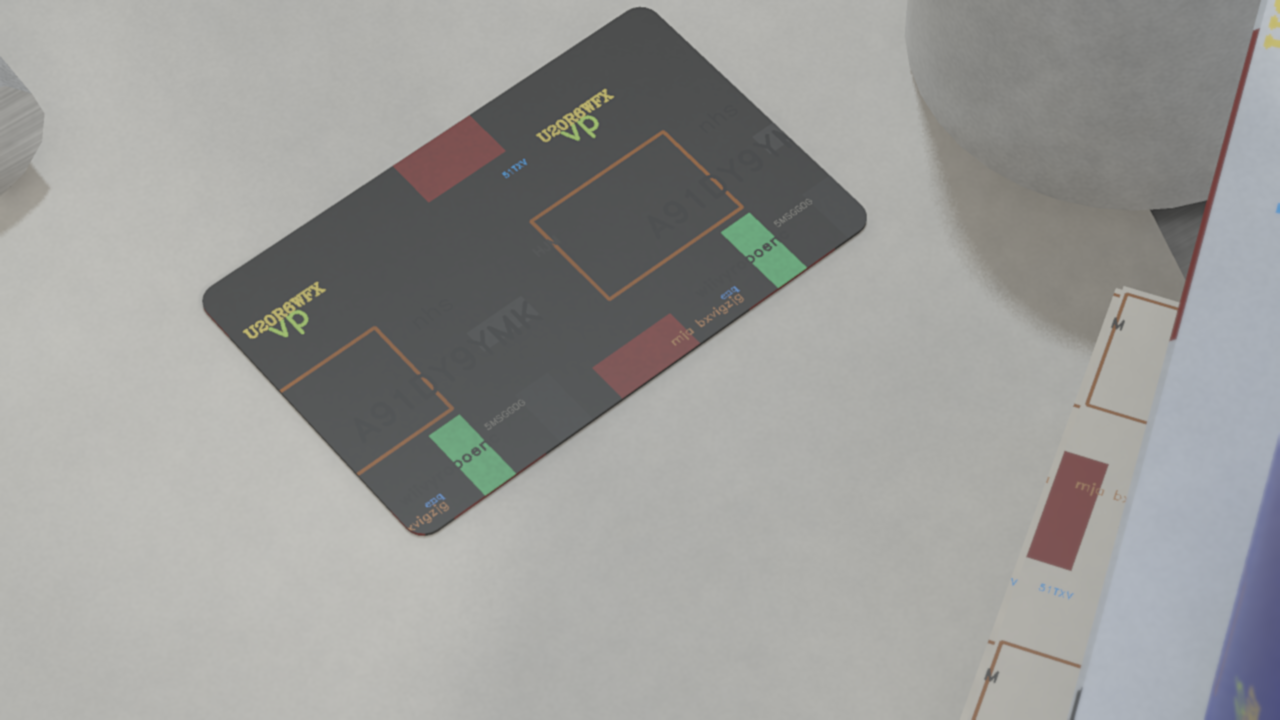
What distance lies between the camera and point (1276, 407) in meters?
0.418

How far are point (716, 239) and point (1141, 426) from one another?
0.270 ft

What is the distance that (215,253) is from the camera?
0.543 metres

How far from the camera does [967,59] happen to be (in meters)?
0.536

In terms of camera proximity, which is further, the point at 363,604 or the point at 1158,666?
the point at 363,604

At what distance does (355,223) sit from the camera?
545mm

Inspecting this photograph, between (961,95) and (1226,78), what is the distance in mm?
42

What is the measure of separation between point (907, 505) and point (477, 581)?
0.062 meters

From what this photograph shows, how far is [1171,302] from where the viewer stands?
499mm

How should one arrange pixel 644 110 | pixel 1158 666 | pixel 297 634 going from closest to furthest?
pixel 1158 666, pixel 297 634, pixel 644 110

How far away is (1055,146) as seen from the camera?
53.8 cm

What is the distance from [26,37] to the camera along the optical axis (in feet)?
1.856

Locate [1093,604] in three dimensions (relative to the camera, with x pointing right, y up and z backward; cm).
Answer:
(5.9, -3.2, -47.4)

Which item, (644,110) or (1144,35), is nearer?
(1144,35)

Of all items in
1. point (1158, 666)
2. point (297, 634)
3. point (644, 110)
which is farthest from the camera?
point (644, 110)

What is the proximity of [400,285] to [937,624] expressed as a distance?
0.095 metres

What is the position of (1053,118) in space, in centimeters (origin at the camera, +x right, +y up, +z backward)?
(6.0, 3.5, -53.2)

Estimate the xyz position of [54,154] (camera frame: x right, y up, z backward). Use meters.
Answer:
(-0.088, 0.031, -0.553)

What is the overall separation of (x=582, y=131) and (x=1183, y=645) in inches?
7.06

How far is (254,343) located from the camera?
1.751 feet

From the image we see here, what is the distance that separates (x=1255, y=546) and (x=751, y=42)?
22.5 centimetres

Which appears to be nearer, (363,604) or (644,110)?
(363,604)

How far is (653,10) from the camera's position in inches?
22.31
